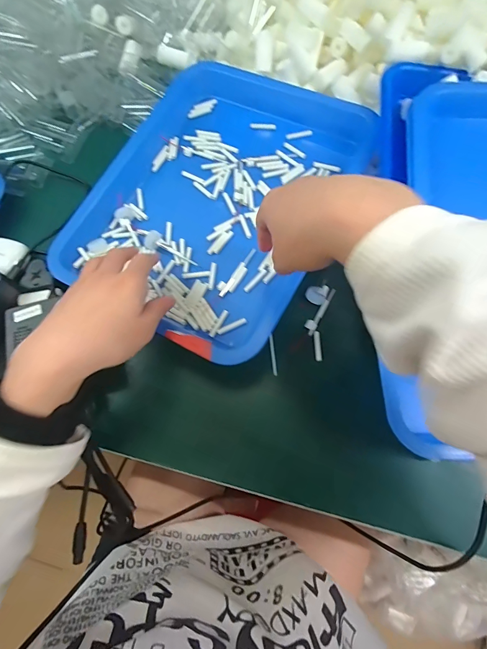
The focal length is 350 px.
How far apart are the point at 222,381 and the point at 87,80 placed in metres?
0.431

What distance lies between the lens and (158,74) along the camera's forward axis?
0.473 m

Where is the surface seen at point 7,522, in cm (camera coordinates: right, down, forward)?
(-14.9, 12.5, 21.9)

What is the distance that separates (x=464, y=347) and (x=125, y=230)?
0.363 m

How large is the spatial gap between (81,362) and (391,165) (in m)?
0.333

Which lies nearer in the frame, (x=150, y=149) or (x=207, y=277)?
(x=207, y=277)

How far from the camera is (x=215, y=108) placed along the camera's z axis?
1.476 feet

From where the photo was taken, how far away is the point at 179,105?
0.440 meters

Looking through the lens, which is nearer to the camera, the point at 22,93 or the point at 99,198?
the point at 99,198

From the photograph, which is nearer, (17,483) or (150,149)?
(17,483)

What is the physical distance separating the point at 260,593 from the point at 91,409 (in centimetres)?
27.4

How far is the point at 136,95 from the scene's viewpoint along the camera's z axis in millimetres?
463

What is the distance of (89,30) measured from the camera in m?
0.464

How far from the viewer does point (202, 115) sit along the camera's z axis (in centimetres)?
45.0

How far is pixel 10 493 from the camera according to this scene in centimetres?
21.5

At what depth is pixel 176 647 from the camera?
0.902 ft

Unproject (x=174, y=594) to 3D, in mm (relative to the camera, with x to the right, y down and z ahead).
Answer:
(-69, 268, 344)

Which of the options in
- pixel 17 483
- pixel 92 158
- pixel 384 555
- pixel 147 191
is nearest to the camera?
pixel 17 483

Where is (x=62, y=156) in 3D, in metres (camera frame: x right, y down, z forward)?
(-0.238, -0.222, 0.456)

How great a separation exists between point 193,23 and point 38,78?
0.214m

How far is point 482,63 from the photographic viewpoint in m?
0.362

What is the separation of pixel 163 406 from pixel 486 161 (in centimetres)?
42.5

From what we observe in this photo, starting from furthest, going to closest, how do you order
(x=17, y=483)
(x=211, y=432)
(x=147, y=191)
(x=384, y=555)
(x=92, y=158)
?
(x=384, y=555) → (x=92, y=158) → (x=147, y=191) → (x=211, y=432) → (x=17, y=483)
